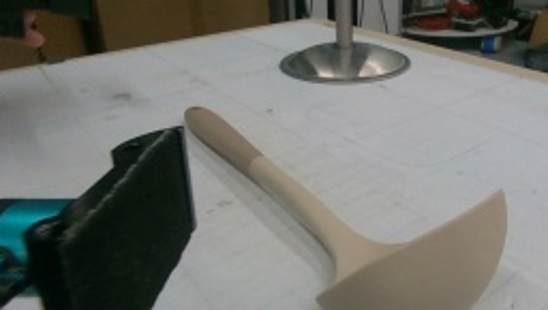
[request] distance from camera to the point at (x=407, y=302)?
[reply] 15.8 centimeters
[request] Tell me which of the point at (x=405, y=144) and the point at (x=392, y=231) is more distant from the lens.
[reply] the point at (x=405, y=144)
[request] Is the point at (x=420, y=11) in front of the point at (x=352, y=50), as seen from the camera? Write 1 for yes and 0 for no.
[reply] 0
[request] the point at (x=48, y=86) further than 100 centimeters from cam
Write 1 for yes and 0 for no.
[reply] 0
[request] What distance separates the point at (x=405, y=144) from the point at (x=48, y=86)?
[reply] 38.9 centimeters
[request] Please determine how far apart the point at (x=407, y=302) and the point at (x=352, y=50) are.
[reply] 39.8 centimeters
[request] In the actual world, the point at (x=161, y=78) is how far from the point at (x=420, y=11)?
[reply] 281.4 centimeters
